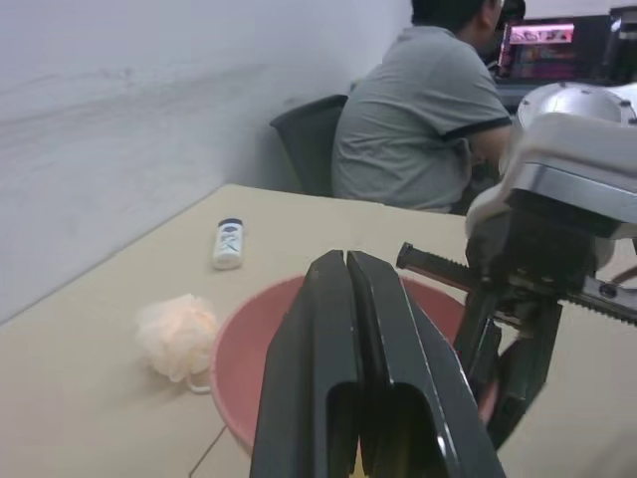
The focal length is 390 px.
Depth of the surface at (580,152) from the viewer? Tell me briefly. I'd estimate 5 in.
Depth of the white bath puff at (177,333) from the viewer? Tell me briefly. I'd estimate 16 in.
Depth of the surface at (386,283) from the viewer? Tell me briefly. I'd estimate 3 in.
Depth of the grey shirt at (418,110) from the viewer? Tell me briefly. I'd estimate 35 in.
Depth of the surface at (128,94) from the viewer? Tell me briefly. I'd estimate 25 in.
Depth of the surface at (124,202) from the viewer? Tell me briefly. I'd estimate 26 in.
Measure the straight-line distance from the surface at (463,141) to the grey shirt at (418,110). Tell me briefly. 5 in
